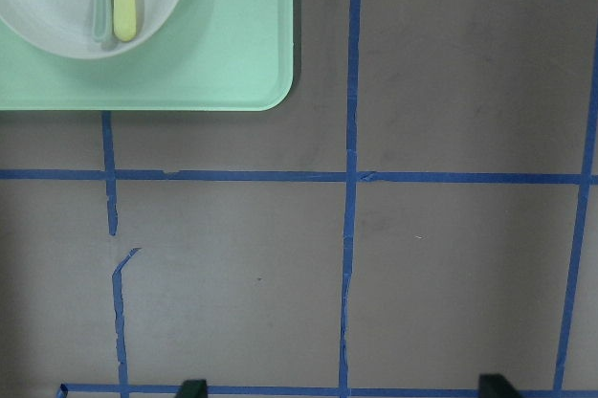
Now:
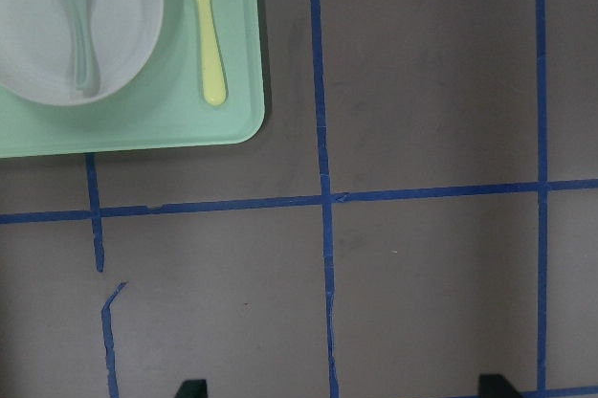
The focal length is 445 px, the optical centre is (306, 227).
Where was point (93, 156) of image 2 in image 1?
[109, 114]
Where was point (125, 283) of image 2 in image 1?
[138, 249]
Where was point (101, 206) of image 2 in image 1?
[116, 167]
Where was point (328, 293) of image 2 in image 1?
[345, 274]
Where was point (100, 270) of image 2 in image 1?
[113, 233]
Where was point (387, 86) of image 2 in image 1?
[428, 58]
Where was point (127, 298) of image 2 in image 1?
[139, 263]
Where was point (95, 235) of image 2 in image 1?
[108, 197]
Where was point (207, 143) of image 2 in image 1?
[229, 109]
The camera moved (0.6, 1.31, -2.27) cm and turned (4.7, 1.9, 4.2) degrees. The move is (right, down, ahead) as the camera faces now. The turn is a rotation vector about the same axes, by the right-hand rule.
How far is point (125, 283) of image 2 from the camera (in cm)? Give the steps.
Match in image 1: (138, 249)
Lens distortion: small
With the camera's turn undone = (138, 249) rotated by (-4.7, -1.9, -4.2) degrees = (123, 299)
Parallax in y = 299 - 283 = 16 px
Pixels from centre = 299 - 227 = 72 px
Depth = (focal length * move down - pixels from centre * move ahead) / parallax = (445 * 1.31 - 72 * (-2.27)) / 16 = (582.95 - (-163.44)) / 16 = 746.39 / 16 = 46.6 cm
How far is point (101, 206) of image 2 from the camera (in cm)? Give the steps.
Match in image 1: (116, 167)
Lens distortion: small
With the camera's turn undone = (116, 167) rotated by (-4.7, -1.9, -4.2) degrees = (97, 218)
Parallax in y = 218 - 206 = 12 px
Pixels from centre = 218 - 227 = -9 px
Depth = (focal length * move down - pixels from centre * move ahead) / parallax = (445 * 1.31 - (-9) * (-2.27)) / 12 = (582.95 - 20.43) / 12 = 562.52 / 12 = 46.9 cm
